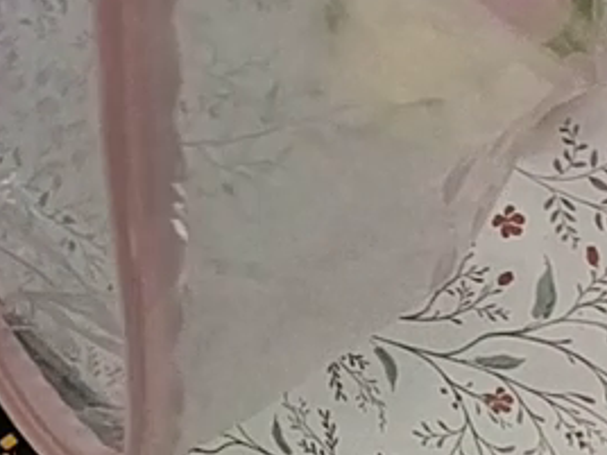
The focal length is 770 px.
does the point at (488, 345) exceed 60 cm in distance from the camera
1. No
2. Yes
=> 1.
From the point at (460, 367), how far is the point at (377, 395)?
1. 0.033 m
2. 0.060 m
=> 2.
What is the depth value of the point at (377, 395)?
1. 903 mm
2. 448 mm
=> 2.
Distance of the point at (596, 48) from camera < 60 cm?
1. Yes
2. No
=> 1.
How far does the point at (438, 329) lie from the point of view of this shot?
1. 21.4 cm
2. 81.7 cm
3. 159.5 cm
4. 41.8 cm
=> 4.
